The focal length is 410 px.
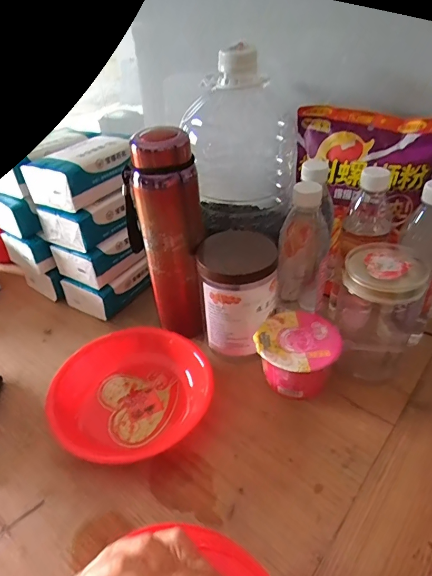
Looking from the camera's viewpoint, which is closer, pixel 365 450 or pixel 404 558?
pixel 404 558

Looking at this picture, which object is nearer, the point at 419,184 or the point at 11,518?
the point at 11,518

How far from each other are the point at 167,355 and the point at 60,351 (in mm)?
162

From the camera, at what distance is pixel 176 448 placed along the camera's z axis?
1.531ft

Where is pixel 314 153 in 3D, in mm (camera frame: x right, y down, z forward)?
(137, -187, 575)

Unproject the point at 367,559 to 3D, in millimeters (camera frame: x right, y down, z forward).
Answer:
(136, 245, 372)

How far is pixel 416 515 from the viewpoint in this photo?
398 mm

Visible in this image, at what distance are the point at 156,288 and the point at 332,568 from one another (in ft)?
1.187

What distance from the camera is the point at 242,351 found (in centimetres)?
54.0

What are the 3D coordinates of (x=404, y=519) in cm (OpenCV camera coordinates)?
(18.1, 22.1, 39.6)

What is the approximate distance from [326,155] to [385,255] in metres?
0.185

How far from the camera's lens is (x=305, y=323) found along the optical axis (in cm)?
51.4

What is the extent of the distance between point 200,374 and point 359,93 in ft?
1.675

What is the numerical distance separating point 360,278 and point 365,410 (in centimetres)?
16.2

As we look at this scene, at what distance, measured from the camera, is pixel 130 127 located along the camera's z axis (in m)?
0.976

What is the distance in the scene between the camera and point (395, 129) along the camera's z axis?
538 millimetres

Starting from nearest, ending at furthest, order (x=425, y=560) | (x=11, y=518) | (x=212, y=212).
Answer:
(x=425, y=560) → (x=11, y=518) → (x=212, y=212)

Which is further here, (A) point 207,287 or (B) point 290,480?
(A) point 207,287

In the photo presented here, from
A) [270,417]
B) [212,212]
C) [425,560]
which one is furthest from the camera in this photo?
[212,212]

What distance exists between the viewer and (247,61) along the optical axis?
0.545 m

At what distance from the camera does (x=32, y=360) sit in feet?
1.890

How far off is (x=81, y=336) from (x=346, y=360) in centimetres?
37.4

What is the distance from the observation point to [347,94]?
2.314 ft
